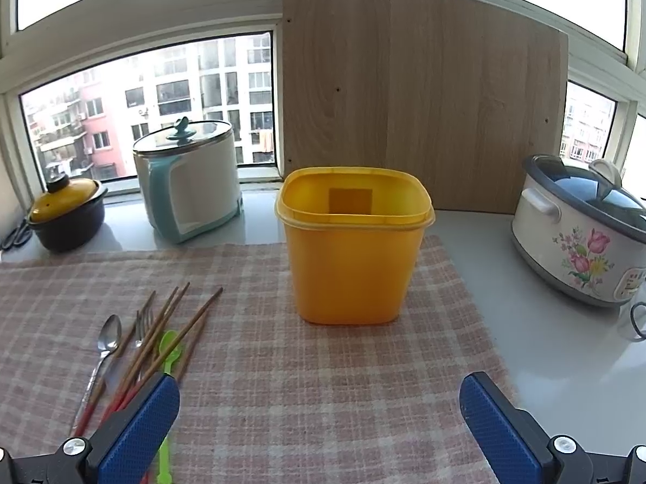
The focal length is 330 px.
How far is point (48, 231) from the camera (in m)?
0.429
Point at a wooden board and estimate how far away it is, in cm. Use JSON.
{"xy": [445, 89], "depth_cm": 47.0}
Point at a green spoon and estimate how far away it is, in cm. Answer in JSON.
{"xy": [165, 478], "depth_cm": 22.0}
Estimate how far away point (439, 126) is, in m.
0.504
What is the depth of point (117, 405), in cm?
26.1
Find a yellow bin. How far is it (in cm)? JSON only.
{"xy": [355, 224], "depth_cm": 26.8}
